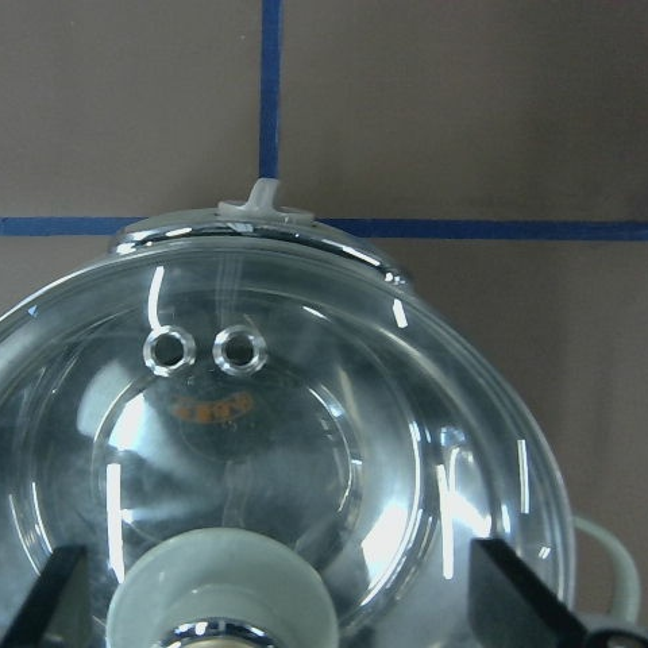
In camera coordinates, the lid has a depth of 24.9 cm.
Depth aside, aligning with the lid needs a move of 0.8 cm to the left and 1.3 cm up.
